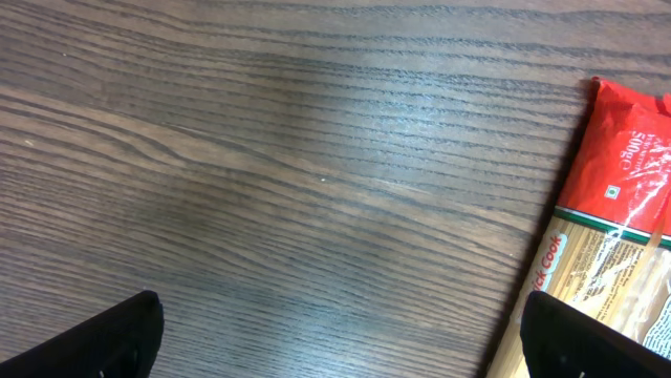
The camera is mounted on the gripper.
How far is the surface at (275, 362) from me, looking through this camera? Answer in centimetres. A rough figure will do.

19

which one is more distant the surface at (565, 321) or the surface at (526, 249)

surface at (526, 249)

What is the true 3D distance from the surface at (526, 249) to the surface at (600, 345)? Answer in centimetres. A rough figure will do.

13

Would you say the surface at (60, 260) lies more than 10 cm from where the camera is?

yes

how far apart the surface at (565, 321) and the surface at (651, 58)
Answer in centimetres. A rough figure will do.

17

